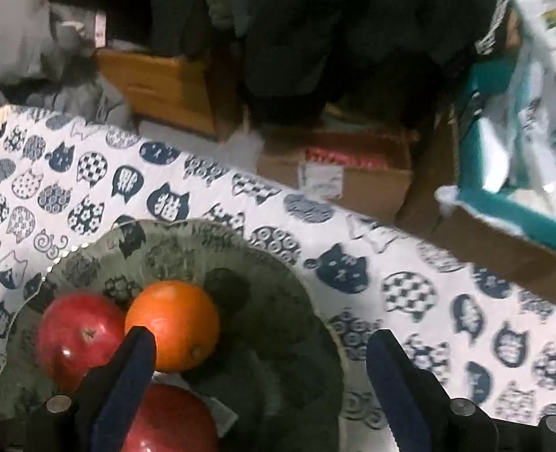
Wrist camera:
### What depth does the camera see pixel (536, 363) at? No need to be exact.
approximately 21 centimeters

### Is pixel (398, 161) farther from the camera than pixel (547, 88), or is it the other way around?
pixel (398, 161)

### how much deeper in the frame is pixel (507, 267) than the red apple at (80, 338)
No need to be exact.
approximately 21 centimeters

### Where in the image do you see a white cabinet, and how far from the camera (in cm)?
white cabinet not visible

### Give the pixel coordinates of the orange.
(173, 326)

